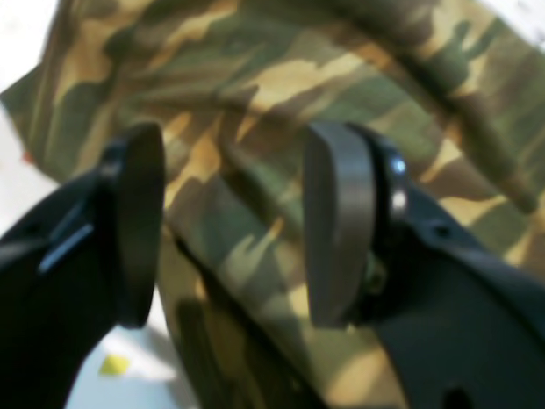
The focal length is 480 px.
Between point (29, 39) and the cloth at (290, 46), the distance is 4 inches.
The camera is separated from the cloth at (290, 46) by 8 inches.
In this image, the depth of point (47, 305) is roughly 3 inches.
